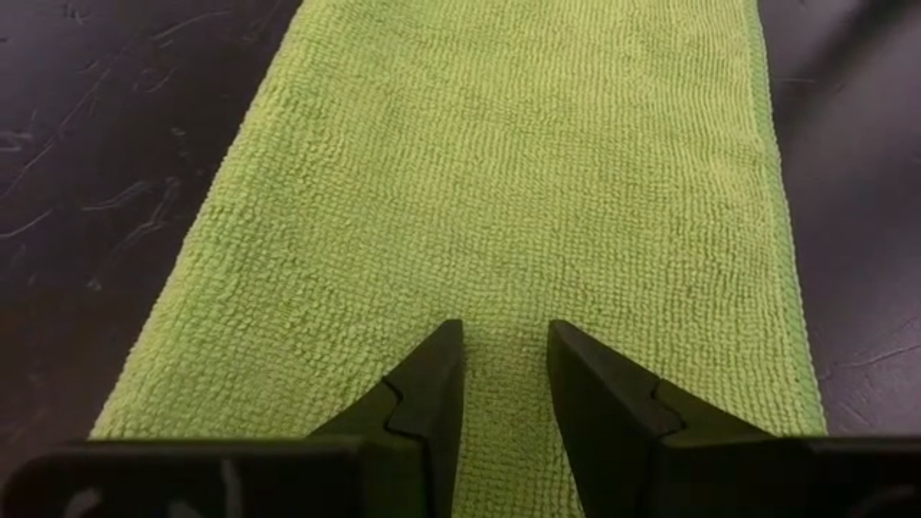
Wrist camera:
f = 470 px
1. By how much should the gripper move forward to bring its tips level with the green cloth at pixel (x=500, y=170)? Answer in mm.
About 38 millimetres, forward only.
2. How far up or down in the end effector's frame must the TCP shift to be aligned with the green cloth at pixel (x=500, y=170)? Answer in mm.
Move the gripper 35 millimetres up.
